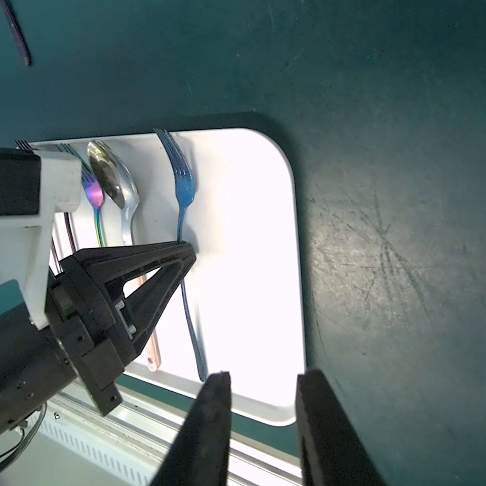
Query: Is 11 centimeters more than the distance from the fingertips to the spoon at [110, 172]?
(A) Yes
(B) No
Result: B
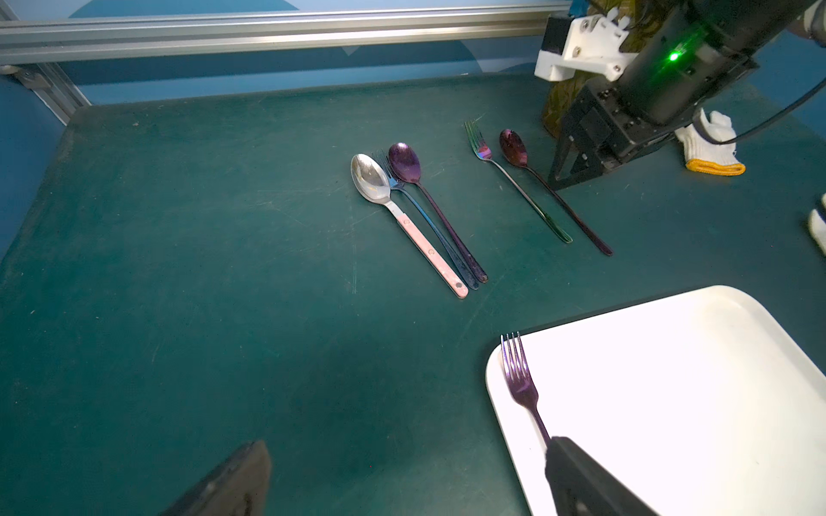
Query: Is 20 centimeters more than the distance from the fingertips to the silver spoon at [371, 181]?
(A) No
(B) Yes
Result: A
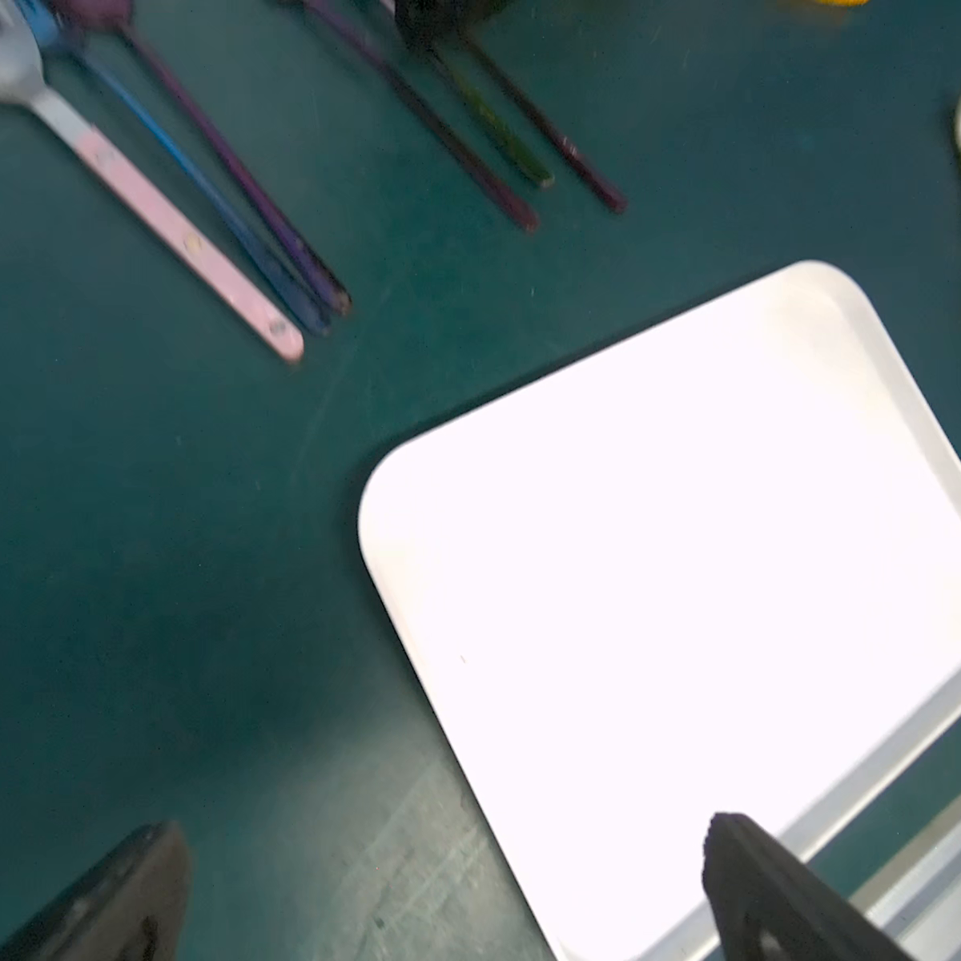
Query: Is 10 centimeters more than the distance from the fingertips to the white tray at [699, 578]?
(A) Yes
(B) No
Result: B
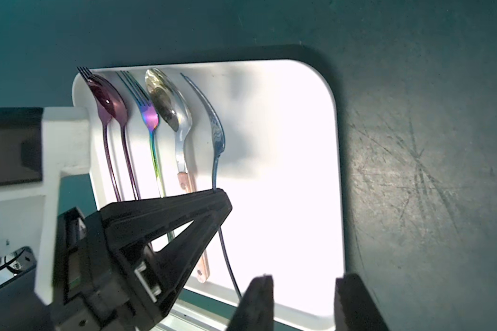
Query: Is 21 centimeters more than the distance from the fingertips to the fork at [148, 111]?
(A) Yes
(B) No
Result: B
